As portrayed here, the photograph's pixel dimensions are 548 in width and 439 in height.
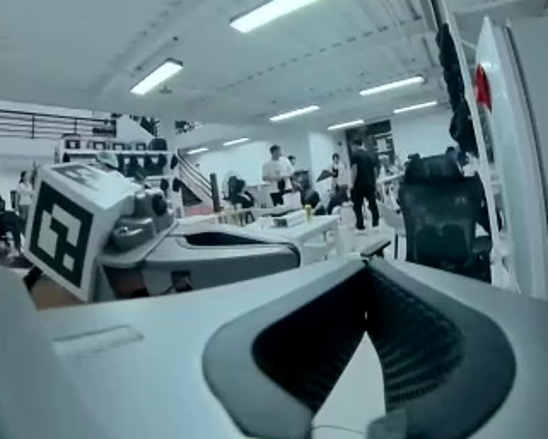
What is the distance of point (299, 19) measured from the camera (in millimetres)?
2265

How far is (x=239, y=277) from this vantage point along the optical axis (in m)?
0.175

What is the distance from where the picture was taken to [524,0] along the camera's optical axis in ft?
1.588

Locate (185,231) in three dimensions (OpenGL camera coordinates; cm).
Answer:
(-6.9, -1.1, -21.6)

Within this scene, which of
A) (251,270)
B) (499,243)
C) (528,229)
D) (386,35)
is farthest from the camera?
(386,35)

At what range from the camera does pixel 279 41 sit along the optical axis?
109.04 inches

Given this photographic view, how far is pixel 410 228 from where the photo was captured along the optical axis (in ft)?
4.808

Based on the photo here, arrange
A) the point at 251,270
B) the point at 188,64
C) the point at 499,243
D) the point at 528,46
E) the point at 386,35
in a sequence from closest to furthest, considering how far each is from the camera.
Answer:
the point at 251,270
the point at 528,46
the point at 499,243
the point at 386,35
the point at 188,64

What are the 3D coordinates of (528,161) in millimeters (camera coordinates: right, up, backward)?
(583, 95, -402)

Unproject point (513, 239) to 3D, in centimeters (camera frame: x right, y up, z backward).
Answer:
(80.7, -13.9, -67.8)

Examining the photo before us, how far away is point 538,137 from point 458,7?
0.906 m

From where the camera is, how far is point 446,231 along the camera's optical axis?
4.262ft

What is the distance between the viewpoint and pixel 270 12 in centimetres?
167.3

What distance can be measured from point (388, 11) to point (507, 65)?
2.537 m

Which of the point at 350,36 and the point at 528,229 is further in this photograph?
the point at 350,36

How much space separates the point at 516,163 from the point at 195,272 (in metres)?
0.727

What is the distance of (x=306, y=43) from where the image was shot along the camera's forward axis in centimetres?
280.1

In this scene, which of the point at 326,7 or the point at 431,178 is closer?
the point at 431,178

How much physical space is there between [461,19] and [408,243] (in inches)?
52.60

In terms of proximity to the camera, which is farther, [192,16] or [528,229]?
[192,16]

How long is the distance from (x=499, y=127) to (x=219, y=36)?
3.098 meters

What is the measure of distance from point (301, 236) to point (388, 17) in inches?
101.60

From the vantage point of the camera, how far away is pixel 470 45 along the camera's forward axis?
71.3cm
